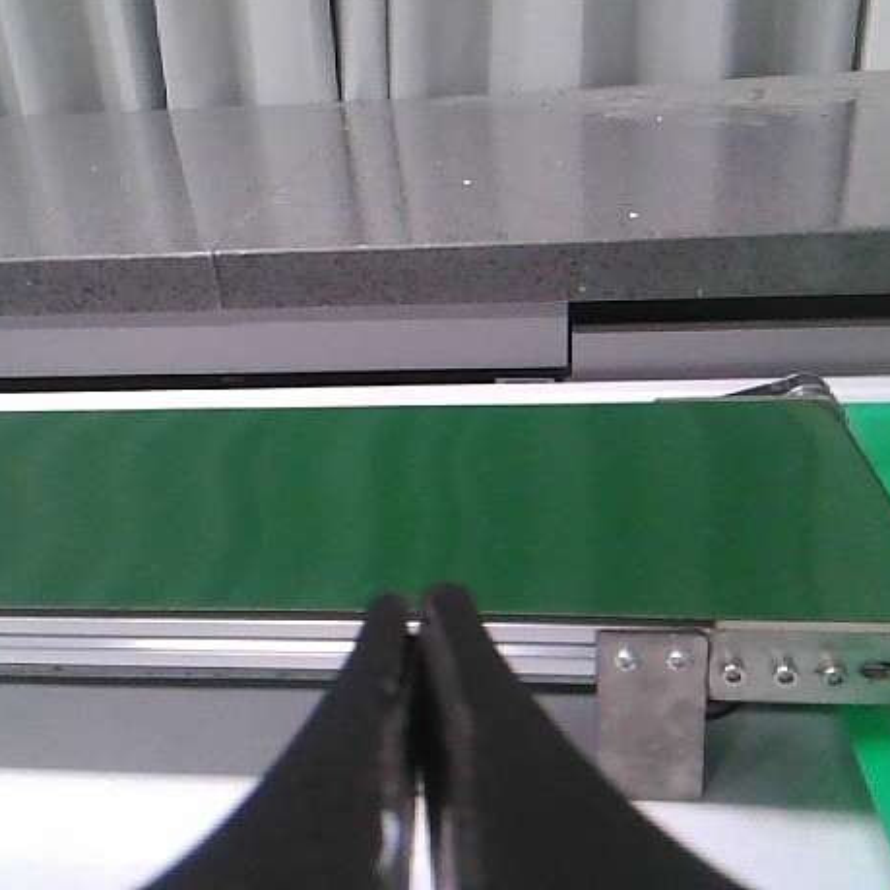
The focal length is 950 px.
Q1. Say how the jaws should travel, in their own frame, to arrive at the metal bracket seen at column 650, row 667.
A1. 70 mm to the right, then 105 mm down, then 142 mm forward

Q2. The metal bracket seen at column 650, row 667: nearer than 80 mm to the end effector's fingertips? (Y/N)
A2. N

